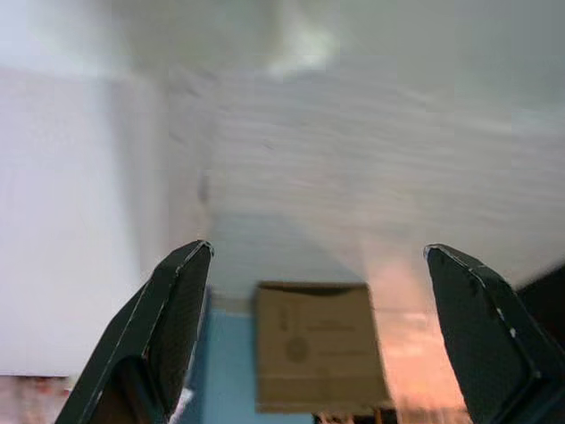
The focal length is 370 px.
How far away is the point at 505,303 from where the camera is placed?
0.248 feet

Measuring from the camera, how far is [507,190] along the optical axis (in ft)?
2.80

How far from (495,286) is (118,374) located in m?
0.08

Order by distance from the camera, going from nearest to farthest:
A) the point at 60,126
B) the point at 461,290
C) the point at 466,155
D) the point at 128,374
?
the point at 128,374
the point at 461,290
the point at 60,126
the point at 466,155

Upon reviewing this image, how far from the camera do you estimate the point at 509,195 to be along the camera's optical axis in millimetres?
863

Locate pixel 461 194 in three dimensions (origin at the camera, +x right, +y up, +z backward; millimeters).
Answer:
(428, 43, -860)

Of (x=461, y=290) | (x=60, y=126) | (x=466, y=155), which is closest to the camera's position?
(x=461, y=290)

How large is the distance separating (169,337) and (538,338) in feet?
0.24

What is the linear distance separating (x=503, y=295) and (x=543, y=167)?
90.8cm

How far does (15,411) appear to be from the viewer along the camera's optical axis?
134.1 cm

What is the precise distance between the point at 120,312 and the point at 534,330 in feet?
0.27

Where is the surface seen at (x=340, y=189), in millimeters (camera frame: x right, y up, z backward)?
(135, 53, -846)

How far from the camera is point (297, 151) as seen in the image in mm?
768

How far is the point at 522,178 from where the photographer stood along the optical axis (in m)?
0.83

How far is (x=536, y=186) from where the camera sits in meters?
0.85

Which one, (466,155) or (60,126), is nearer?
(60,126)

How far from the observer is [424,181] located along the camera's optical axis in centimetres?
83.8

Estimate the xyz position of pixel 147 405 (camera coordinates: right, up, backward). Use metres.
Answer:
(-0.026, -0.038, -0.071)

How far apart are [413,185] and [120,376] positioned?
854 millimetres

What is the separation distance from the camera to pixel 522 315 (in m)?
0.07

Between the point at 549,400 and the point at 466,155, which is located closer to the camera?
the point at 549,400

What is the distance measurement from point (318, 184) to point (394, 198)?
0.19 m

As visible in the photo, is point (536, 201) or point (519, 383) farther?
point (536, 201)
